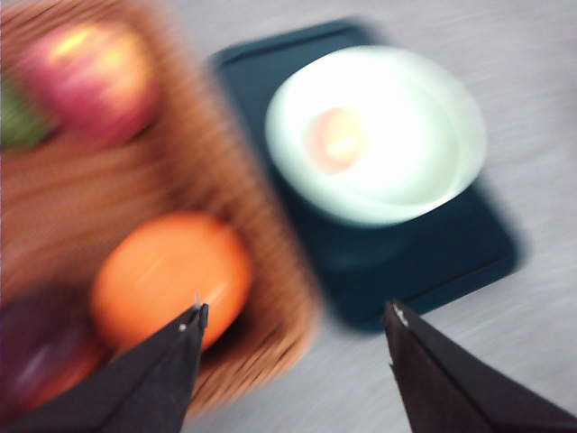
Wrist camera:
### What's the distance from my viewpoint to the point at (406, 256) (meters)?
0.308 m or so.

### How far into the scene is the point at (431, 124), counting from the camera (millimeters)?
Approximately 326 mm.

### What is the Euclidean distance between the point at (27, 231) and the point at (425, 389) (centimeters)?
That's roughly 27.5 cm.

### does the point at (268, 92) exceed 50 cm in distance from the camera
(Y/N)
N

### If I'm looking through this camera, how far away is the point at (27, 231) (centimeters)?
About 27.2 cm.

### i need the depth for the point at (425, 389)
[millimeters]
Maybe 96 mm.

